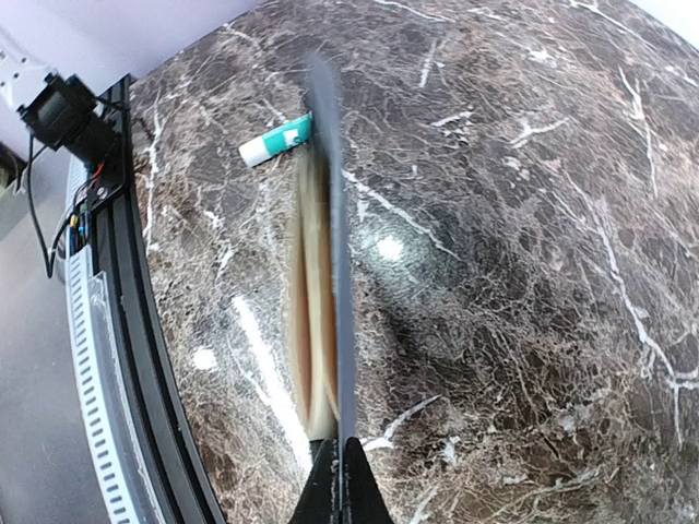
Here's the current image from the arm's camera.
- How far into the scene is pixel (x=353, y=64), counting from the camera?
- That's 37.4 cm.
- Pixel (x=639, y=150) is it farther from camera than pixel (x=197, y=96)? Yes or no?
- No.
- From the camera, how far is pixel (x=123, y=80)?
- 53.3 cm or so.
